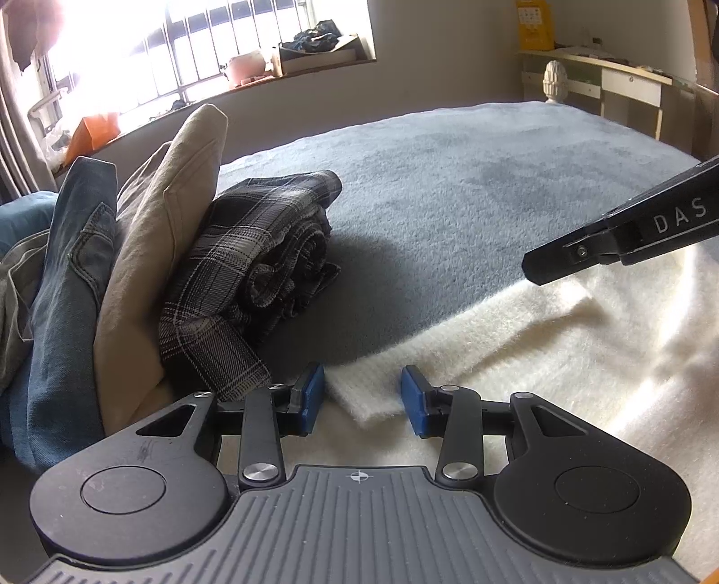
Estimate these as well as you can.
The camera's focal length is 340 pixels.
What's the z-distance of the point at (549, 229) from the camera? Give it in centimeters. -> 25.1
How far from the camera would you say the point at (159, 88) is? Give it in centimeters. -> 139.0
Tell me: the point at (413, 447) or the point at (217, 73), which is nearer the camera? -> point at (413, 447)
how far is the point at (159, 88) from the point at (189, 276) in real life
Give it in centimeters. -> 199.7
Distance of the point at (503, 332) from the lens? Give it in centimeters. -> 16.5
